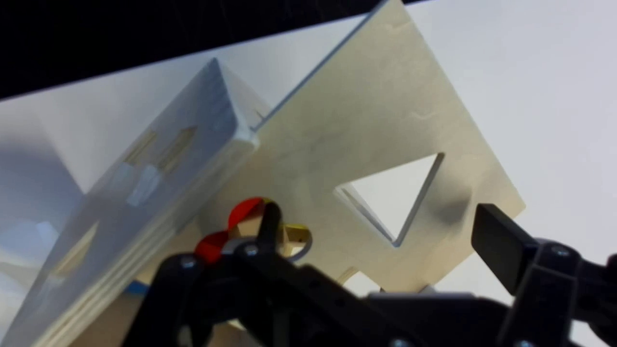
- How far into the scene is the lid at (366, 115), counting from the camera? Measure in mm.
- Approximately 139 mm.
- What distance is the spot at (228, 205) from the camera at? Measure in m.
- Approximately 0.14 m.
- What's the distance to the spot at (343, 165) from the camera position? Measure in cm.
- Approximately 15 cm.
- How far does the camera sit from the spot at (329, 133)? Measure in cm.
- Approximately 14 cm.
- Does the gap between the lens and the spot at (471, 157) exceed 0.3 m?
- No.
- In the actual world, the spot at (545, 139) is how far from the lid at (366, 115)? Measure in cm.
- Approximately 30 cm.
